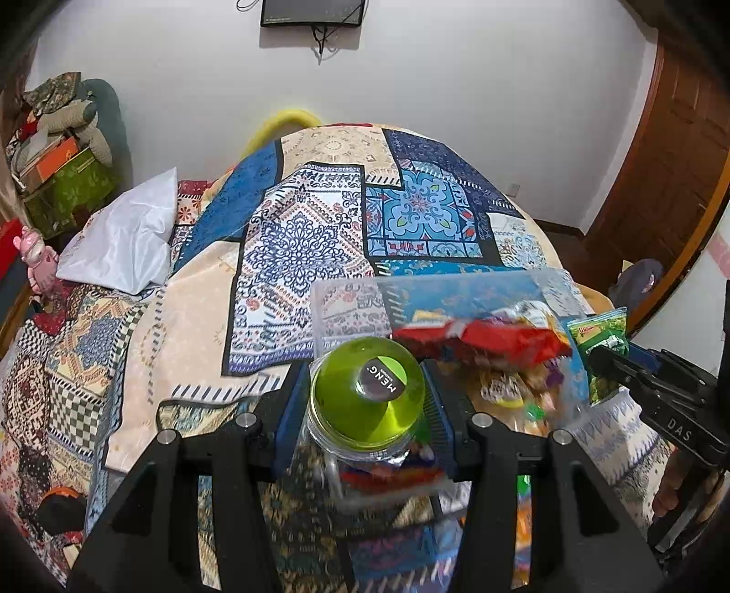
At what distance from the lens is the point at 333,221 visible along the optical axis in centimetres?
39.0

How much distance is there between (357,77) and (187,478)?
1322 mm

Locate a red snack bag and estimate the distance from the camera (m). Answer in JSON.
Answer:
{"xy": [479, 340], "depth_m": 0.138}

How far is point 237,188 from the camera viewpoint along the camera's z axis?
449mm

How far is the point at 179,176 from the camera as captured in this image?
43.55 inches

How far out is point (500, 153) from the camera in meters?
1.28

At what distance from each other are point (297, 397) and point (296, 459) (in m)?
0.13

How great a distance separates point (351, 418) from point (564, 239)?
7.319 ft

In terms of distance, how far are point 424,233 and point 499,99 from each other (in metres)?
1.21

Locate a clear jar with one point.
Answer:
(365, 438)

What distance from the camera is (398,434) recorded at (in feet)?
0.31

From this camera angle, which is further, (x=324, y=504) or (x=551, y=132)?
(x=551, y=132)

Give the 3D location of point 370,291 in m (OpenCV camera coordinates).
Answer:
(0.003, -0.002, 0.217)

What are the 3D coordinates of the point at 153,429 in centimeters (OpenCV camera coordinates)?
(-20.4, 13.0, 18.8)

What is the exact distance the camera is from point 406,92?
1.01m

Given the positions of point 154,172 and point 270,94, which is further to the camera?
point 154,172

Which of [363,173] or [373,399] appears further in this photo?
[363,173]

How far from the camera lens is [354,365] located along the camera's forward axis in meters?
0.10

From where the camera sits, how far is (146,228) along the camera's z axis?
526mm
